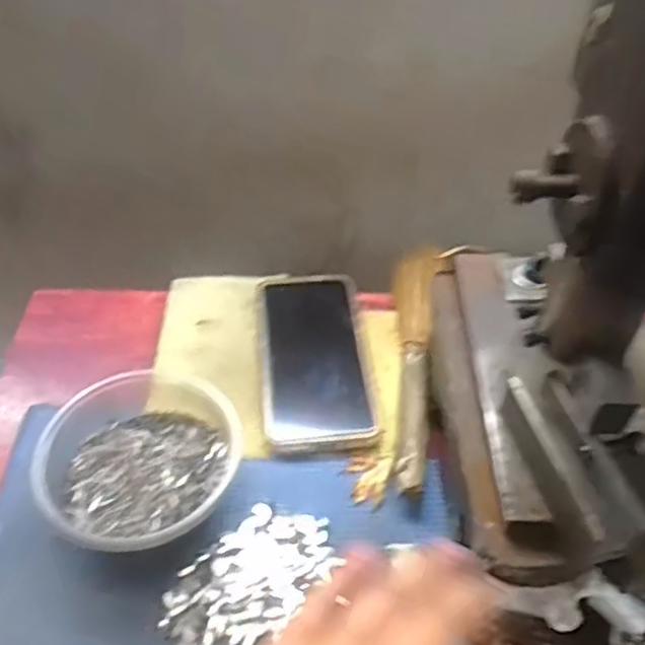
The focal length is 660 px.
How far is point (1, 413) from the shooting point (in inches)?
18.10

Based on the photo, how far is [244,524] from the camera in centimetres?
39.4

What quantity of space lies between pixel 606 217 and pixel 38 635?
0.349 metres

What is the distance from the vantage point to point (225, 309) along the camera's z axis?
52.0 centimetres

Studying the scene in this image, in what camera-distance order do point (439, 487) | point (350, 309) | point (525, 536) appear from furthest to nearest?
1. point (350, 309)
2. point (439, 487)
3. point (525, 536)

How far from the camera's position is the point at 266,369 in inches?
18.23

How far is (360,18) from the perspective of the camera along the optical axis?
544mm

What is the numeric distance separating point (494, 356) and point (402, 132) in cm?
30.4

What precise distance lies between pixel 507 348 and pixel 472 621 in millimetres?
193

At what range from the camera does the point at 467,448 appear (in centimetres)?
36.1

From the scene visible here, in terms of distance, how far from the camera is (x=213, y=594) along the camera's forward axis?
0.364m

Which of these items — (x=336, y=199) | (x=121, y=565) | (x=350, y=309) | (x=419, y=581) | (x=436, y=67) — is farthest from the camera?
(x=336, y=199)

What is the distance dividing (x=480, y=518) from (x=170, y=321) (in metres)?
0.284

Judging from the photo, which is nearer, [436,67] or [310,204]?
[436,67]

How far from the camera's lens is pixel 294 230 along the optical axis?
0.727 metres

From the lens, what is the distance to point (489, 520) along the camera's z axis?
12.98 inches

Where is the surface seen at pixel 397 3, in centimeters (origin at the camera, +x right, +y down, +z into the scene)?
(6.1, -25.9, 53.3)

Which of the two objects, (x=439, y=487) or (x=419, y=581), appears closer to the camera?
(x=419, y=581)

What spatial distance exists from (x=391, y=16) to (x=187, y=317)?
299 millimetres

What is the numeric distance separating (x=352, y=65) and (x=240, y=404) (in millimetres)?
318

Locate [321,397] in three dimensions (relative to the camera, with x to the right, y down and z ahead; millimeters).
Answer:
(0, 51, 451)

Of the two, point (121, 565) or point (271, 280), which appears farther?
point (271, 280)

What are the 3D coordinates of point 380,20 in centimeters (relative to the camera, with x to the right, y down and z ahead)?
(4.8, -25.0, 54.3)
